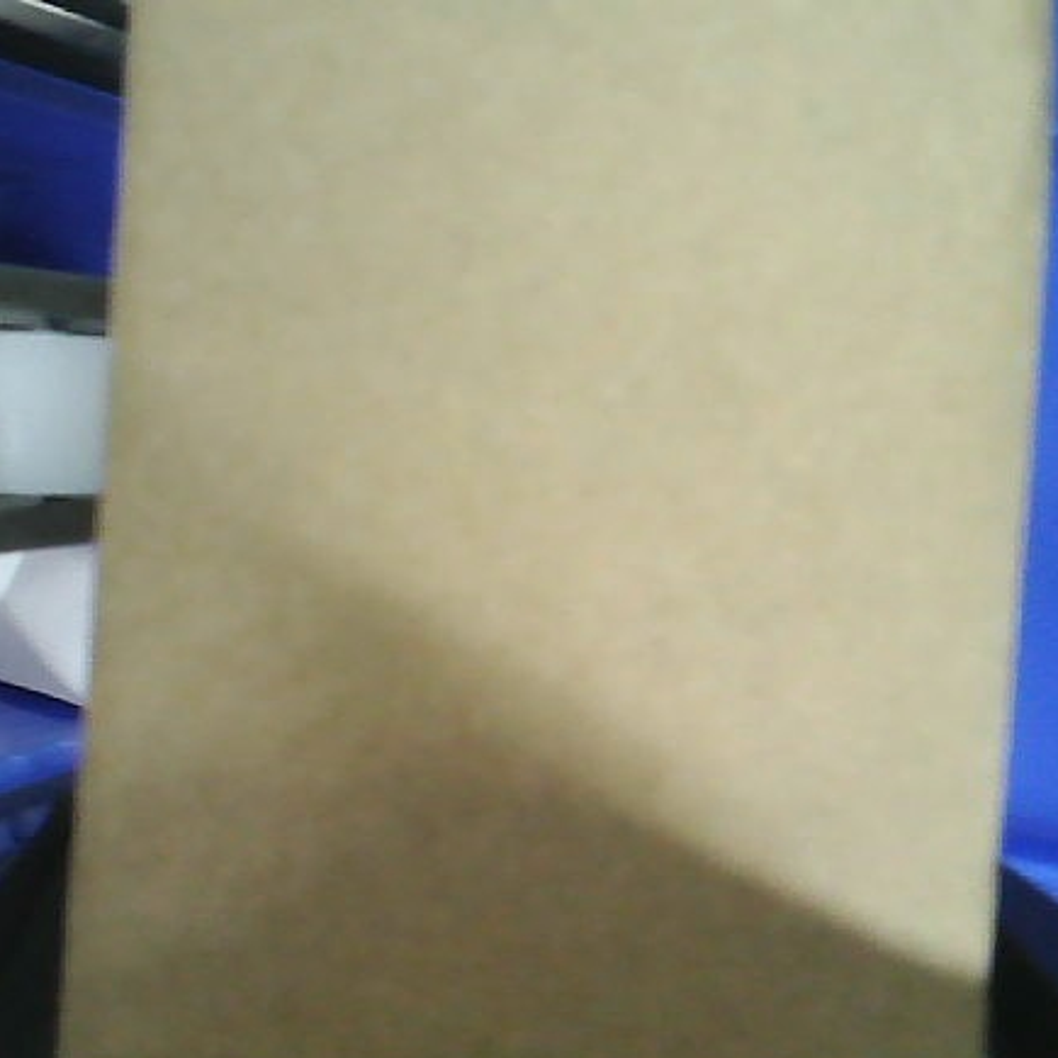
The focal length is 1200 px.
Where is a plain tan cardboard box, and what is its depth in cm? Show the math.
Location: (541, 820)
Edges: (107, 552), (1010, 616)
Size in pixels = √((1010 - 107)² + (616 - 552)²) = 905 px
Physical size ≈ 5.5 cm
Distance = focal length · physical size / size in pixels = 1200 · 5.5 / 905 = 7.3 cm
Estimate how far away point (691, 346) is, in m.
0.070
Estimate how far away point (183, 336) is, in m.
0.073
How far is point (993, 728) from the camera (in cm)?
7.2
